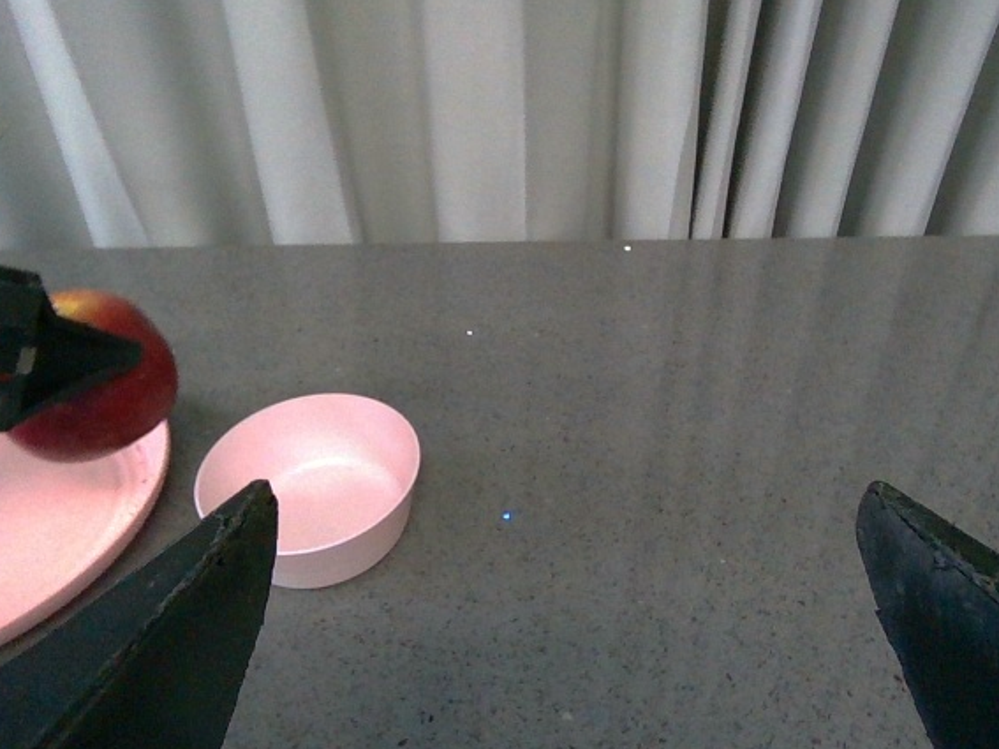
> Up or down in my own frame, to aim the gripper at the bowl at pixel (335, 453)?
down
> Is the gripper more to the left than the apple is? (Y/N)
N
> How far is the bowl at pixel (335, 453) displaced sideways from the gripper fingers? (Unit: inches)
left by 4.7 inches
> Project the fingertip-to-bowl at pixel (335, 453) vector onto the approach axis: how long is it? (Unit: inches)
10.9 inches
